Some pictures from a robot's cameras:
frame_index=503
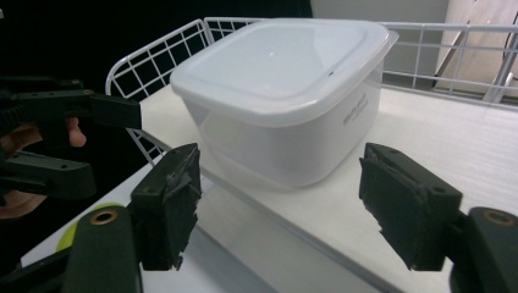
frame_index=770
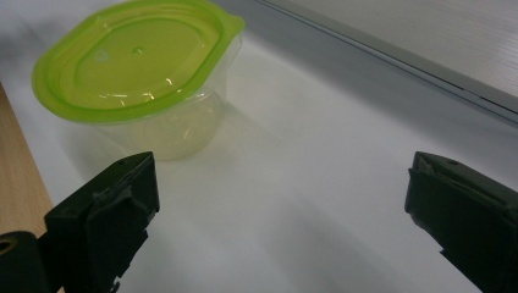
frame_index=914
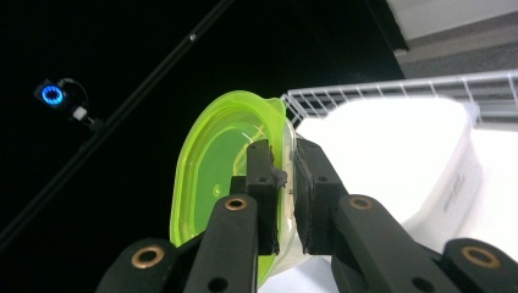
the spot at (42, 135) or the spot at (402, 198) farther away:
the spot at (42, 135)
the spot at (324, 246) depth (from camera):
3.2 in
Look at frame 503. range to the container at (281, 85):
5.6 in
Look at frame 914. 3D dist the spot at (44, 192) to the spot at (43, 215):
3.5 in
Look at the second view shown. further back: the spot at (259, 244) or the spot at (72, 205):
the spot at (259, 244)
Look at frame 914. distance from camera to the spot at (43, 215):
39.5 in
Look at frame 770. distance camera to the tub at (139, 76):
5.1 in
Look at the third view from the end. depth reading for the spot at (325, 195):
6.2 in
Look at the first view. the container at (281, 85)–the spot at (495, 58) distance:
76.4 in
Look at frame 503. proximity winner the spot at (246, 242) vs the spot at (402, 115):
the spot at (402, 115)
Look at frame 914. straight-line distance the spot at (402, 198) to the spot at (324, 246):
4.2 in
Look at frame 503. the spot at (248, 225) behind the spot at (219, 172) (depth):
7.1 in
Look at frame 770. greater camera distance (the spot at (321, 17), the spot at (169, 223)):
the spot at (321, 17)
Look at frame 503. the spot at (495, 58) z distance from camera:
58.3 in
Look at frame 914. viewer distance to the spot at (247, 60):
52.8 in
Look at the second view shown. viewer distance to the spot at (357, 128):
6.8 in
